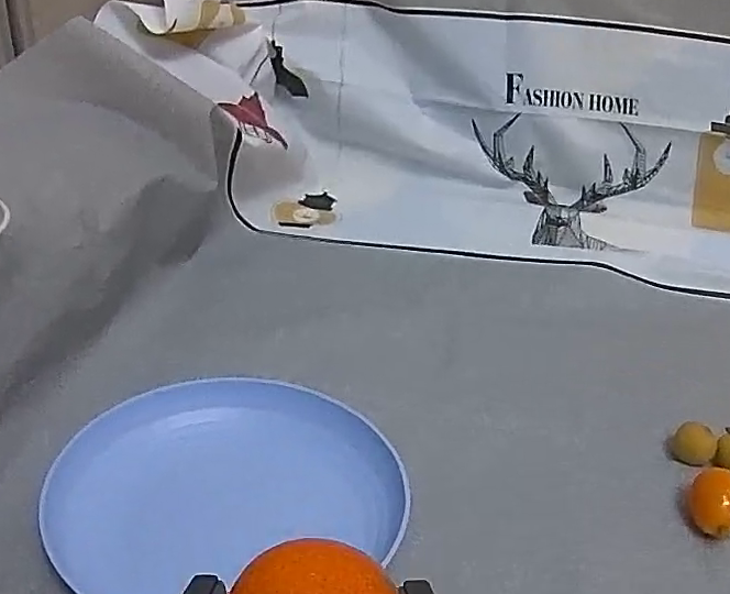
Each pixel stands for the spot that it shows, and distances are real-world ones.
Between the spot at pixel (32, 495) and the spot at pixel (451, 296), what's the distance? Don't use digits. Thirty-four centimetres
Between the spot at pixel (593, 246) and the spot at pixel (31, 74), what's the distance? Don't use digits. Forty-eight centimetres
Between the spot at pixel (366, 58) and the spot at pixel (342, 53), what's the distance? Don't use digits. Two centimetres
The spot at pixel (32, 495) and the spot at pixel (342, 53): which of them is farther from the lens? The spot at pixel (342, 53)
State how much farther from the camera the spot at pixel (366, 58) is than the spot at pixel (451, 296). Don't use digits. Twelve centimetres
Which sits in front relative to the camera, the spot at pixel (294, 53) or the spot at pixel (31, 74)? The spot at pixel (31, 74)
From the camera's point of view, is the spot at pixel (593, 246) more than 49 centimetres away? Yes
